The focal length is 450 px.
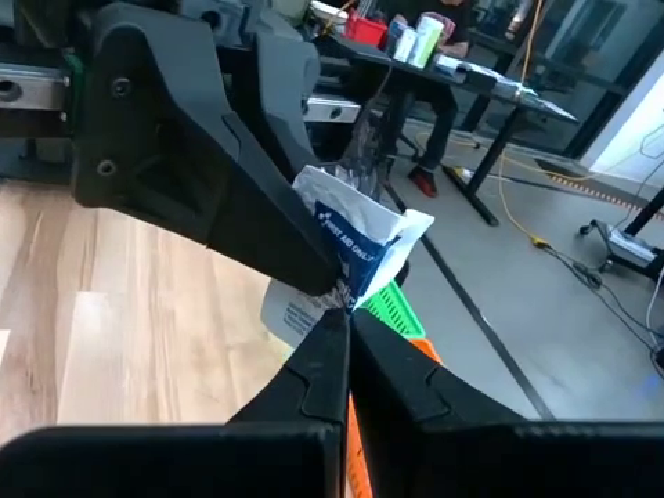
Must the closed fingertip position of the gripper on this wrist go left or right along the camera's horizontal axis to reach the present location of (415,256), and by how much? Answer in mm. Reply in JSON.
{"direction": "right", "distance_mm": 434}

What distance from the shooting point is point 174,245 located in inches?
19.73

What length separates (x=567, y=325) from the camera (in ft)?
7.898

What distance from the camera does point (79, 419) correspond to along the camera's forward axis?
0.316 meters

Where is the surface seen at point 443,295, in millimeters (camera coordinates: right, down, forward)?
(536, 224, 2203)

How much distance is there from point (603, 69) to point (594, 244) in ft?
7.244

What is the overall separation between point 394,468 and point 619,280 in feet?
11.498

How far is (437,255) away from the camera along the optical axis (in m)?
2.507

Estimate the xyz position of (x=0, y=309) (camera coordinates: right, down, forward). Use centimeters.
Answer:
(-27.8, 5.0, 35.8)

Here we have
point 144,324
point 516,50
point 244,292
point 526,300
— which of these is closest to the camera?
point 144,324

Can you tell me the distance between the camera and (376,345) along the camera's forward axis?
0.275ft

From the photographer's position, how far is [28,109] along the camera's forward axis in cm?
11.1

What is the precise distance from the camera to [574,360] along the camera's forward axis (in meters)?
2.181

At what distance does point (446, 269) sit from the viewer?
2416 mm

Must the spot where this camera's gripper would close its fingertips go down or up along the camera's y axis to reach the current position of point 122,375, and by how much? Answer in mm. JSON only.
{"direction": "down", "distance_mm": 85}

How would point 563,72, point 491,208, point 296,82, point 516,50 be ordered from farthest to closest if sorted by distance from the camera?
point 563,72, point 516,50, point 491,208, point 296,82

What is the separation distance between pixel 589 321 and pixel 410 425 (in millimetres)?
2869

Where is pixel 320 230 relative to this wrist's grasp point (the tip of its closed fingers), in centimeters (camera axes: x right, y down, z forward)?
(-0.8, -2.3, 0.4)

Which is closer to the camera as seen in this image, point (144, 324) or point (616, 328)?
point (144, 324)

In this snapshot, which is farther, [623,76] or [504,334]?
[623,76]

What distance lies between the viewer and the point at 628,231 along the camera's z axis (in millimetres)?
3314

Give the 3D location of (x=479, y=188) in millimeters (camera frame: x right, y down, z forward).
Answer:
(1120, -461, 3482)

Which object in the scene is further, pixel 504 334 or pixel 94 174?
pixel 504 334

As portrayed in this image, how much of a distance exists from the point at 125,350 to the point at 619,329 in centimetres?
284.7

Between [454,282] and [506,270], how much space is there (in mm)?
501

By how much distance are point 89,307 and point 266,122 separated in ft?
1.125

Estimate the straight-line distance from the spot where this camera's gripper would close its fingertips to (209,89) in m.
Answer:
0.070
